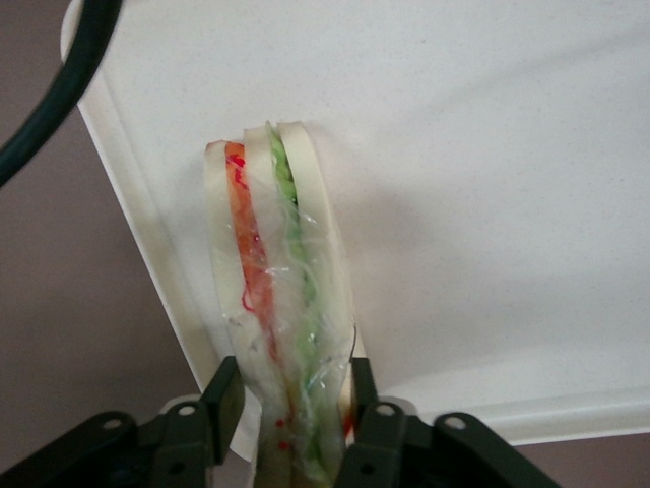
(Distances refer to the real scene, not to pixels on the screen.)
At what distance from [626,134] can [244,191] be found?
0.527ft

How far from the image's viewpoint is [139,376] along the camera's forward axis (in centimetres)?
24.8

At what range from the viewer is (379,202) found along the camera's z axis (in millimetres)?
189

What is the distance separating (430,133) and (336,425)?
127 mm

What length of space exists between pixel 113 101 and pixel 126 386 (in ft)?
0.571

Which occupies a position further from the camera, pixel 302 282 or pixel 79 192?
pixel 79 192

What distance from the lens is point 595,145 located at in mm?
169

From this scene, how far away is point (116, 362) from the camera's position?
0.809 ft

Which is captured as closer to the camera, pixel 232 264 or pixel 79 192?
pixel 232 264

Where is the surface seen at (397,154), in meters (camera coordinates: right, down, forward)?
(0.032, -0.044, 0.180)

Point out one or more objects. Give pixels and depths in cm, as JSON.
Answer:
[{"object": "sandwich", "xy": [274, 295], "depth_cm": 13.6}]

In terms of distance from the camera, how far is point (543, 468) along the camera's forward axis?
8.97 inches

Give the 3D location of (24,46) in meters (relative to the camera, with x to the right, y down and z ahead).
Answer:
(-0.146, -0.098, 0.190)

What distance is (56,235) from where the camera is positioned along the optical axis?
0.222m

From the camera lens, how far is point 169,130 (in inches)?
7.46

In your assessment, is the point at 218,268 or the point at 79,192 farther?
the point at 79,192

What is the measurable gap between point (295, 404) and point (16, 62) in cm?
21.0

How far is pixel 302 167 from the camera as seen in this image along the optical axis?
142 mm
